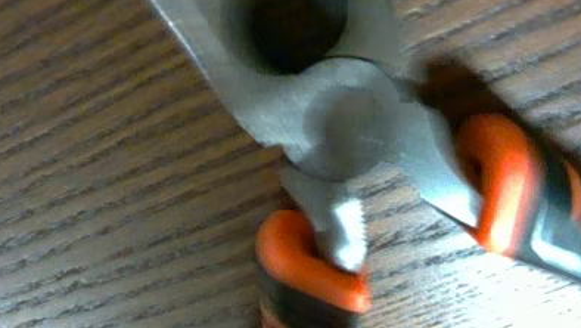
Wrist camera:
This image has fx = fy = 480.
Q: What is the distance between the camera and the pliers at pixel <347, 120>?
A: 7.2 cm.
Q: What is the distance between the camera and point <575, 9>?
A: 6.8 cm.
Q: What is the distance between the camera and point <59, 268>?
A: 8.5 cm.
Q: What is the distance between the camera and point <93, 306>?
A: 8.9 cm.
Q: What is the distance between the camera and point <516, 135>?
A: 7.2 cm.
Q: What is the distance between the camera and point <31, 129>?
A: 7.5 cm.
